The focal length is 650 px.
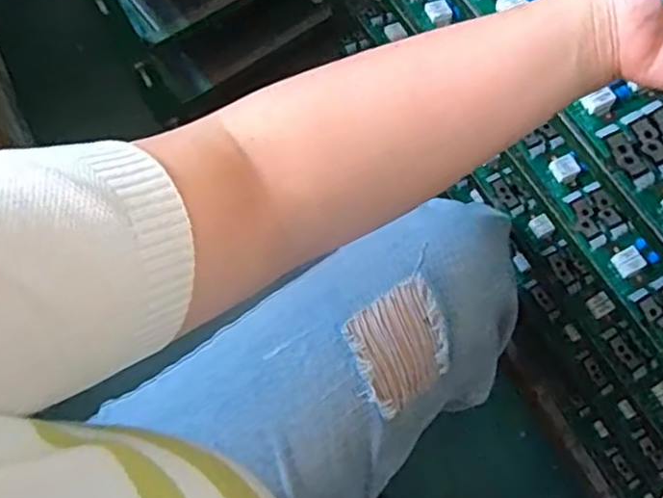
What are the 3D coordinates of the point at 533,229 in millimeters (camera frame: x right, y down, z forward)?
(217, -20, 675)

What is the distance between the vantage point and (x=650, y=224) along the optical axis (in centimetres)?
42.7

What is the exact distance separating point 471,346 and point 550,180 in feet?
0.631

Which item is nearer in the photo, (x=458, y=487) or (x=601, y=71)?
(x=601, y=71)

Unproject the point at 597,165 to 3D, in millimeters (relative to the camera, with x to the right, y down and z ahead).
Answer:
(196, -61, 453)

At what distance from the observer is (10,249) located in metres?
0.232

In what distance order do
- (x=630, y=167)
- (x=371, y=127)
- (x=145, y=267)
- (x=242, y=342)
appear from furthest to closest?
(x=242, y=342) > (x=630, y=167) > (x=371, y=127) > (x=145, y=267)

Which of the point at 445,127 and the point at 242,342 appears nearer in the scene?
the point at 445,127

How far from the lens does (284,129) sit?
31.2 cm

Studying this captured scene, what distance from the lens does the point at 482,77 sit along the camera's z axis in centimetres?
30.9

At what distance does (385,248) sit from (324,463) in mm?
155

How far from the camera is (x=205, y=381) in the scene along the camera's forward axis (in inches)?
19.26

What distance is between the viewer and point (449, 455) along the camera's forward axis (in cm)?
108.9

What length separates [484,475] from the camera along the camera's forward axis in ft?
3.466

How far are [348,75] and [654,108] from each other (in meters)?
0.269

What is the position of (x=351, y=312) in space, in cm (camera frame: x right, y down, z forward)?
(1.5, 4.3, 45.3)

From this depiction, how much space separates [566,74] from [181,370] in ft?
1.171

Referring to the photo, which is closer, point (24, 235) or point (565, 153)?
point (24, 235)

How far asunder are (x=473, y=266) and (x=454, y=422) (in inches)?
27.86

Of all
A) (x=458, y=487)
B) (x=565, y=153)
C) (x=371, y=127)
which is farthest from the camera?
(x=458, y=487)

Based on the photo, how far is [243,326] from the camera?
0.511 meters

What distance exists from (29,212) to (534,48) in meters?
0.233

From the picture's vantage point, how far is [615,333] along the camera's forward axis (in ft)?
2.049
